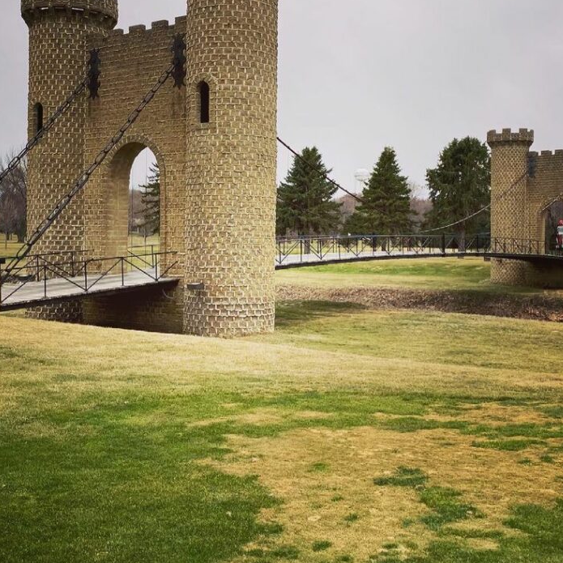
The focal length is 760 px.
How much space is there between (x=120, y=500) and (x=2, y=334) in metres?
8.00

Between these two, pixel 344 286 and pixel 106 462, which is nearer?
pixel 106 462

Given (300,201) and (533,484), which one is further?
(300,201)

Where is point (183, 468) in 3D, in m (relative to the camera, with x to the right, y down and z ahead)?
(-0.84, 1.60, 6.71)

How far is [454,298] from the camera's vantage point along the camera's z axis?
3292cm

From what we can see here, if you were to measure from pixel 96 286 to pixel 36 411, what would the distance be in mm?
11954

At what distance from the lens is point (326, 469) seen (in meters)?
6.76

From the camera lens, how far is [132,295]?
22373mm

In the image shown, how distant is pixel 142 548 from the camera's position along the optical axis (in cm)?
509

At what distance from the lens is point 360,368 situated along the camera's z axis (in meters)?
12.7

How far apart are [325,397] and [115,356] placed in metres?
3.95

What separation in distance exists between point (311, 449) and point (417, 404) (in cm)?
264

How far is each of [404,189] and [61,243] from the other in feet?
127

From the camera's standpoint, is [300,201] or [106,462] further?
[300,201]

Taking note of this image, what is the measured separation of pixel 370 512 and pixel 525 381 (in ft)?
23.3

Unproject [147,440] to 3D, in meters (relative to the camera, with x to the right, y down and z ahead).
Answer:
(-1.28, 1.53, 7.53)

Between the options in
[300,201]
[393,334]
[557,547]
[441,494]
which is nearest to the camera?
[557,547]

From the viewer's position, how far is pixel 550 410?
9.36 metres

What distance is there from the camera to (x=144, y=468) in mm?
6662

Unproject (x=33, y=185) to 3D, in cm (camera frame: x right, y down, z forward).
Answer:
(-763, -299, 2383)

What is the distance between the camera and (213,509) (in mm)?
5750

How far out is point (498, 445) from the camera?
7.55 m

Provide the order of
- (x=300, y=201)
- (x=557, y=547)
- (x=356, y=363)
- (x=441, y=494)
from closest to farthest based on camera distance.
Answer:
(x=557, y=547), (x=441, y=494), (x=356, y=363), (x=300, y=201)
